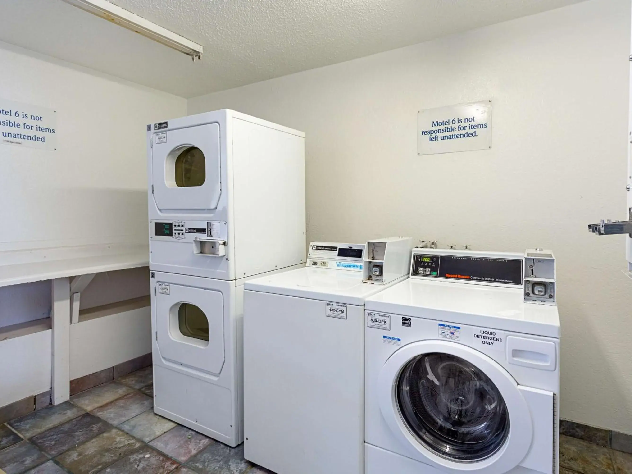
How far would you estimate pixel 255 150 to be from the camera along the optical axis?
7.18ft

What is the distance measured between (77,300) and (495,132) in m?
3.08

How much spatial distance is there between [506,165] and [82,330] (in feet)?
10.4

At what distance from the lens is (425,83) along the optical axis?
2.42m

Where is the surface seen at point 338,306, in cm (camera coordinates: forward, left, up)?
(164, -10, -32)

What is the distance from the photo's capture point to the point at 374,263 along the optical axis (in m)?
1.95

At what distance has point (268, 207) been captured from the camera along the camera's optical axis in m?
2.31

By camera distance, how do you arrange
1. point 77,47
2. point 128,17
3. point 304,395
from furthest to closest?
point 77,47
point 128,17
point 304,395

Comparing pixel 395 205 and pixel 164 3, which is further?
pixel 395 205

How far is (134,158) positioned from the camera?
129 inches

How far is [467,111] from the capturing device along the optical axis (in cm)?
228

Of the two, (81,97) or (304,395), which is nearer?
(304,395)

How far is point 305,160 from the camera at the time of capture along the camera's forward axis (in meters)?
3.00

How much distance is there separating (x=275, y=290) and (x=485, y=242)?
138 cm

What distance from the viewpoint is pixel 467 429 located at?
4.80 feet

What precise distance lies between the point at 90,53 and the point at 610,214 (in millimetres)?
3526

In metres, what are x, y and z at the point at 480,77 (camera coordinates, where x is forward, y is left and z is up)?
(2.24, -1.04, 1.01)

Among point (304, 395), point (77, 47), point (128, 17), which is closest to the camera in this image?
point (304, 395)

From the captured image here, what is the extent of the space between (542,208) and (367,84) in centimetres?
148

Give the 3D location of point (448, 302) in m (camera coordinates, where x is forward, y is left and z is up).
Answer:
(1.54, -0.57, -0.28)

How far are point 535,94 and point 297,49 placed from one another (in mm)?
1580

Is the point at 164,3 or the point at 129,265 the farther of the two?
the point at 129,265

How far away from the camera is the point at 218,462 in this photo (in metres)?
1.98
